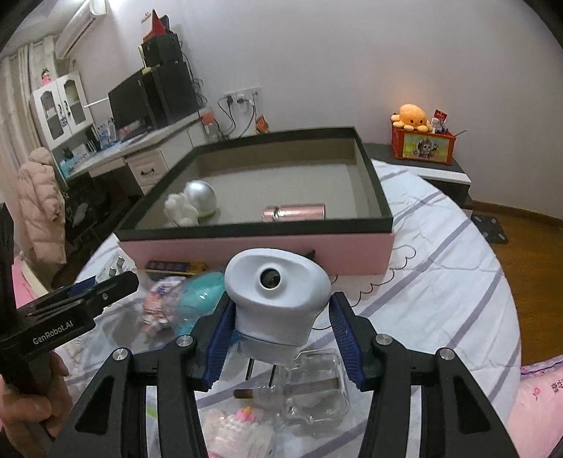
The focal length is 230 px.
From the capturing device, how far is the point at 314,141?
34.4 centimetres

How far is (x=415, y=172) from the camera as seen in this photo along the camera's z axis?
88.7cm

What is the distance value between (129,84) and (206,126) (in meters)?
0.73

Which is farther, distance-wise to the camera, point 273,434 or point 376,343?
point 273,434

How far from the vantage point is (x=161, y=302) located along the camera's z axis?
16.9cm

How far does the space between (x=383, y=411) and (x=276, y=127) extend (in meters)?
1.43

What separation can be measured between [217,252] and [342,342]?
0.14 meters

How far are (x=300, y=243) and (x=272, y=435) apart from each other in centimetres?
13.6

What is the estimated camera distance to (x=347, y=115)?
3.728ft

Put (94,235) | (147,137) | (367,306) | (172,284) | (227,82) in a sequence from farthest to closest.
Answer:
(94,235)
(227,82)
(147,137)
(172,284)
(367,306)

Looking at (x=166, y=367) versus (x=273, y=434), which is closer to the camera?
(x=166, y=367)

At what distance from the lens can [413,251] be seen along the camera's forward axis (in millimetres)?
190

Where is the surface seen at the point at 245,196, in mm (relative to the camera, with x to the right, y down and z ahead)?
(-50, -45, 309)

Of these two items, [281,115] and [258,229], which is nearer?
[258,229]

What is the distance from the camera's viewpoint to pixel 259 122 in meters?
1.14

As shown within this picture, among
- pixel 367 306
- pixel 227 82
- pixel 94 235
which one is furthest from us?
pixel 94 235

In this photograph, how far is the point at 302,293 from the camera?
0.300ft

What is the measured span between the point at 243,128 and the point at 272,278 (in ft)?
4.70

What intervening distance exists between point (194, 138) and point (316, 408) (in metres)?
1.38

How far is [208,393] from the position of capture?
12.5 centimetres

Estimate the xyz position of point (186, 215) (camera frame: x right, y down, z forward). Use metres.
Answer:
(-0.109, -0.016, 0.244)

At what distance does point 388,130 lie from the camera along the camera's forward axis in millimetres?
1117

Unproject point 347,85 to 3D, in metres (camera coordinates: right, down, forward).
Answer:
(0.356, -0.786, 1.019)
